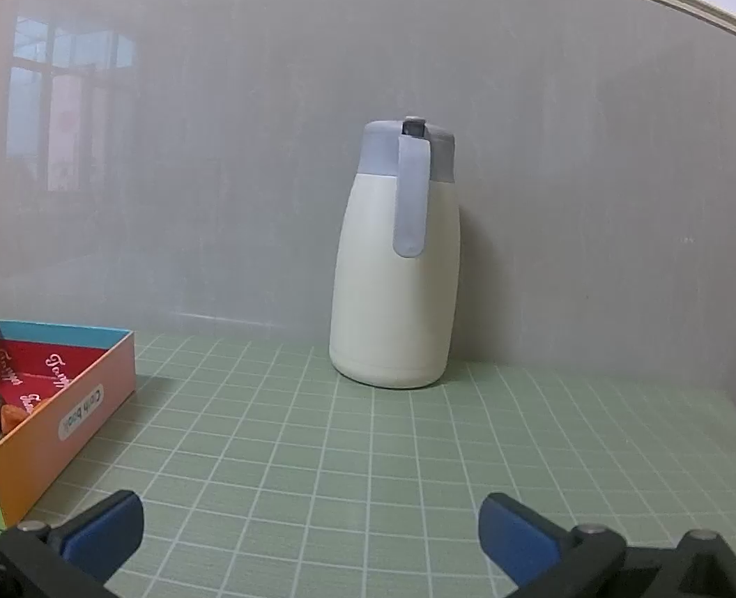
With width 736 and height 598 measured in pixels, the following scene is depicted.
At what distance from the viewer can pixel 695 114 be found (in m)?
0.574

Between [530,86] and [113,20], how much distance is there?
55.7 centimetres

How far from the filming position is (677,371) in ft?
2.107

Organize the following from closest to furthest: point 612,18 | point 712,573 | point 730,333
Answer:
point 712,573 < point 612,18 < point 730,333

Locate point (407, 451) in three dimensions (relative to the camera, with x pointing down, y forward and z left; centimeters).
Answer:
(12.2, 40.7, -3.3)

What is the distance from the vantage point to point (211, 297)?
658 mm

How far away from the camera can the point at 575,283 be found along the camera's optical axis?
0.629m

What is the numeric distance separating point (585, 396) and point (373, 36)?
0.496 meters

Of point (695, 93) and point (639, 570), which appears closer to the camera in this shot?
point (639, 570)

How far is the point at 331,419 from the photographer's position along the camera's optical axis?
0.446 meters

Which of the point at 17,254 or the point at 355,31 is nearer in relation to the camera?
the point at 355,31

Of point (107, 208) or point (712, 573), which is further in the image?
point (107, 208)

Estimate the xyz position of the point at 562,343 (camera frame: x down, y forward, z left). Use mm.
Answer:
(52, 645, -255)

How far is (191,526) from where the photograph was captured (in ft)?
0.920

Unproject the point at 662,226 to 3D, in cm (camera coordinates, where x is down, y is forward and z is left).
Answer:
(-10.8, 60.8, -39.1)

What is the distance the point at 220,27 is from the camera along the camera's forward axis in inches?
23.21

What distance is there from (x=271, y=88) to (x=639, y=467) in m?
0.580

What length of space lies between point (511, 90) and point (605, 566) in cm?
61.6

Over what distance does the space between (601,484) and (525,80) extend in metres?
0.468

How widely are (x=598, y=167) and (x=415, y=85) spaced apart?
0.811 feet

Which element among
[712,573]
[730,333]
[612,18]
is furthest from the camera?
[730,333]

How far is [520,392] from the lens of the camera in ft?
1.812

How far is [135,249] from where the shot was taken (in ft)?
2.135
